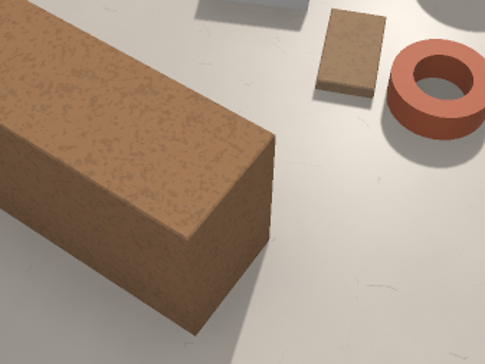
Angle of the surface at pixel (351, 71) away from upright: 90 degrees
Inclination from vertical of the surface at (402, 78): 90 degrees
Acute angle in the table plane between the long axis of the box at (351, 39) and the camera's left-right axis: 78 degrees
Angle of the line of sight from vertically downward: 34 degrees
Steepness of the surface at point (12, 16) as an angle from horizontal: 0 degrees
